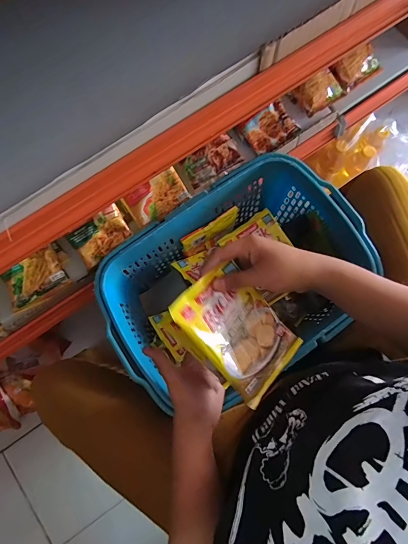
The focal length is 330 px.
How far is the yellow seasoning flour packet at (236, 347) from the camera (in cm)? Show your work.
Edge pixels: (191, 285), (277, 377)
Real size ≈ 13.9 cm
Size in the image = sqrt((277 - 191)^2 + (377 - 285)^2) = 126 px
Distance = focal length * real size / size in the image = 330 * 13.9 / 126 = 36.4 cm
